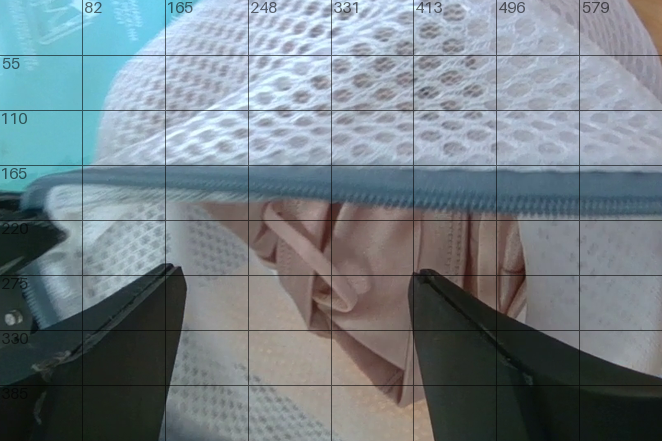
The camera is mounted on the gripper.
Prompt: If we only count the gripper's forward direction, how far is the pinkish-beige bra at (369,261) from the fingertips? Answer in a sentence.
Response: For the fingertips to be even with the pinkish-beige bra at (369,261), the arm must advance 3.5 cm.

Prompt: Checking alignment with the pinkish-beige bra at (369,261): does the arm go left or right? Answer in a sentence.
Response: To bring the tool in line with the pinkish-beige bra at (369,261), nudge it right.

